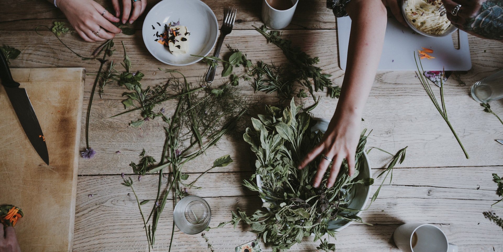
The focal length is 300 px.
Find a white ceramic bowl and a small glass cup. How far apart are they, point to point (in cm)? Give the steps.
White ceramic bowl: at (357, 189), depth ≈ 67.6 cm
Small glass cup: at (192, 214), depth ≈ 71.4 cm
Gap across the image ≈ 38.9 cm
Depth gap = 71.4 - 67.6 = 3.8 cm
Total distance = √(gap across the image² + depth gap²) = √(38.9² + 3.8²) = 39.1 cm
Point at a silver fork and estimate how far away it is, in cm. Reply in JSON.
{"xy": [223, 32], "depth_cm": 74.8}
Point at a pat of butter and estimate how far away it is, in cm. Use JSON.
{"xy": [179, 40], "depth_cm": 72.0}
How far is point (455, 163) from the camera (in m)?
0.754
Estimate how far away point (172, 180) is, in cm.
71.9
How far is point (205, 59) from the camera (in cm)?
73.1
